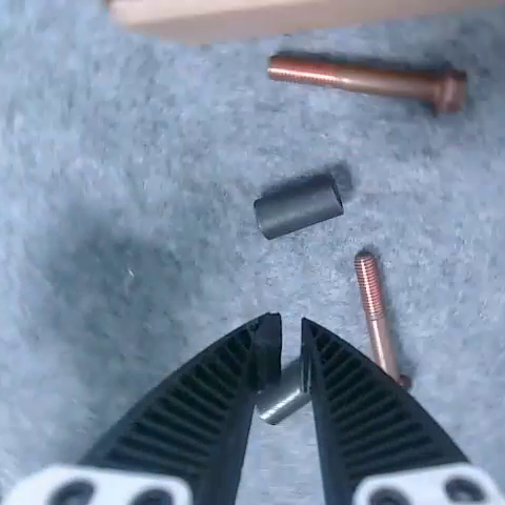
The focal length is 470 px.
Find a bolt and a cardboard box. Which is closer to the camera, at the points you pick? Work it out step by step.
Bolt: pixel (441, 88), depth ≈ 17.4 cm
Cardboard box: pixel (188, 21), depth ≈ 13.7 cm
Depths: 13.7 < 17.4
Closer to the camera: cardboard box
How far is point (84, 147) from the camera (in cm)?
20.2
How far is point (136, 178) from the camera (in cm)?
20.5
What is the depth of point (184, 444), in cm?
8.5
